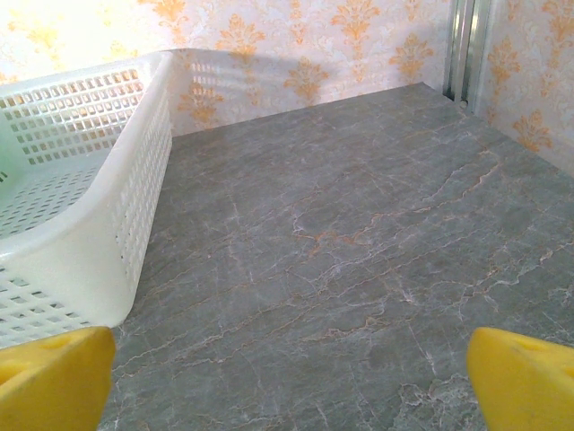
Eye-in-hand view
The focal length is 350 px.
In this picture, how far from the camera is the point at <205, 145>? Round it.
0.43 m
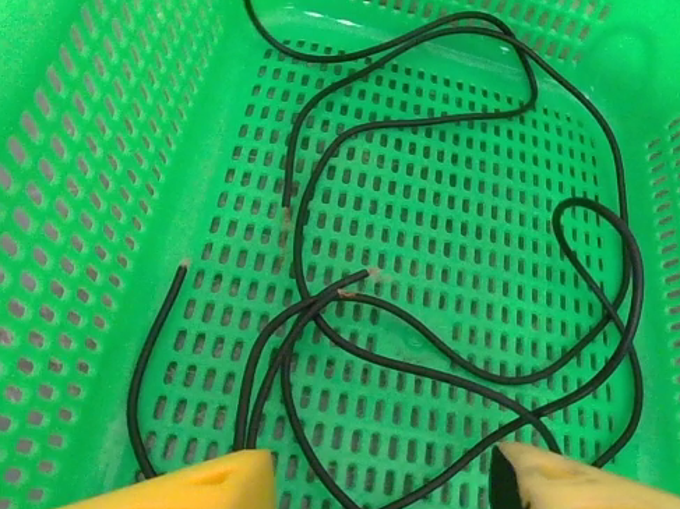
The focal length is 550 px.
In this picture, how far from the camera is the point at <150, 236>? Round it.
0.19 m
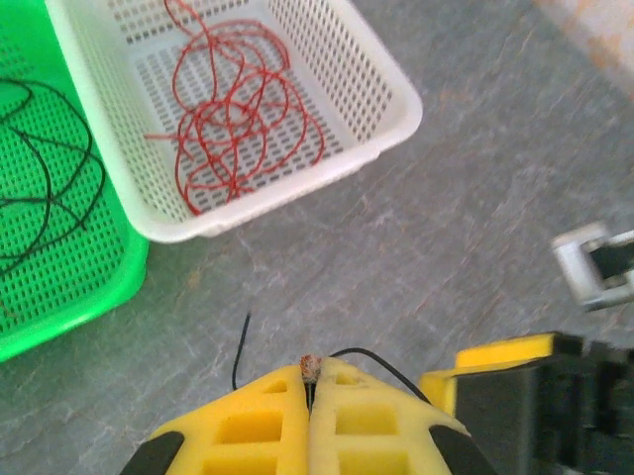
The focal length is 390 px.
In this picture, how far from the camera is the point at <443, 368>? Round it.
0.36 m
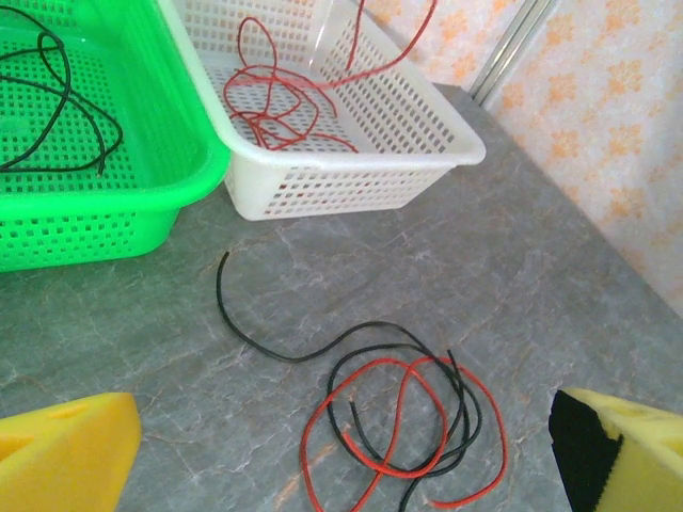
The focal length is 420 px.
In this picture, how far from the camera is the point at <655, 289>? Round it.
0.62 m
